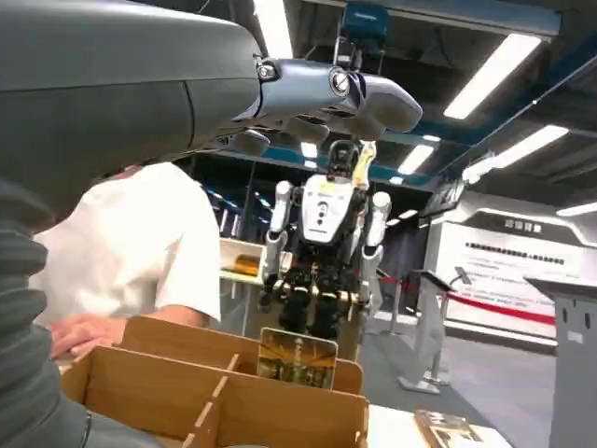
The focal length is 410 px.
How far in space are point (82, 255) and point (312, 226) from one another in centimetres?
134.4

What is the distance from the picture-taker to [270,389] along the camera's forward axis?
0.950 ft

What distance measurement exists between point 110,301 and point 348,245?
1.44m

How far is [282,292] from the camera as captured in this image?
91.86 inches

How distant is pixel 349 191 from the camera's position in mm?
2093

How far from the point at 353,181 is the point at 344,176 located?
6.6 cm

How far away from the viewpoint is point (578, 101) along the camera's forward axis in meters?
3.41

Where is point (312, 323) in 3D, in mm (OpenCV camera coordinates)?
(84, 562, 2284)

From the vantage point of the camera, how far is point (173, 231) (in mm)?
889

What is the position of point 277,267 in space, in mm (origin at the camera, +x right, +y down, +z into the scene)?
(-118, 252, 2357)

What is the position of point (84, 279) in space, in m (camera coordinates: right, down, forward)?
(-0.451, 0.117, 0.865)

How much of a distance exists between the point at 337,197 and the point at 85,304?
1.44 meters

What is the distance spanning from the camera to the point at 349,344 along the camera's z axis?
2.54 m

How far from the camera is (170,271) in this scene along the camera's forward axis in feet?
2.77

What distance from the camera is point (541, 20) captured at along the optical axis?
82.45 inches

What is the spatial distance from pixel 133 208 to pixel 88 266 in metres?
0.15

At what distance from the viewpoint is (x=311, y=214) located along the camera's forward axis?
83.30 inches

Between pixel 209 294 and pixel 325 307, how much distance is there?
4.830 ft
